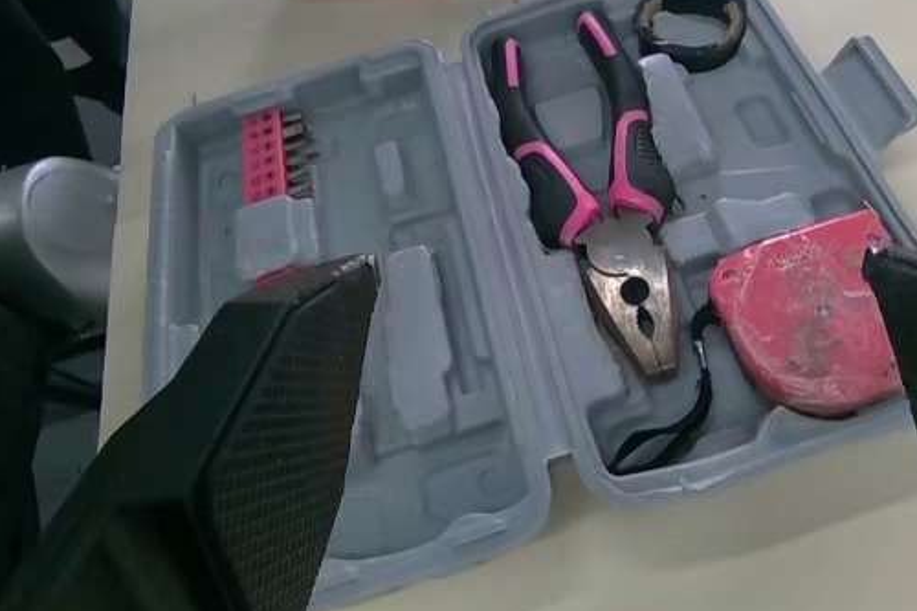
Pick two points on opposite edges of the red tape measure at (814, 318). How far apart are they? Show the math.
True size ~ 5.7 cm
Endpoints: (787, 231), (845, 413)
Size in pixels = sqrt((845 - 787)**2 + (413 - 231)**2) = 191 px
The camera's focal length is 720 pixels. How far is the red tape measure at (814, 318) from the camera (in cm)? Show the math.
Depth = focal length * true size / size in pixels = 720 * 5.7 / 191 = 21.5 cm
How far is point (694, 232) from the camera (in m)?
0.237
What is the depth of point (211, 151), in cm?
29.7
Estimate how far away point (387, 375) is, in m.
0.231
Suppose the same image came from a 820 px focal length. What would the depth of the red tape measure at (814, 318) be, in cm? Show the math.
Depth = focal length * true size / size in pixels = 820 * 5.7 / 191 = 24.5 cm
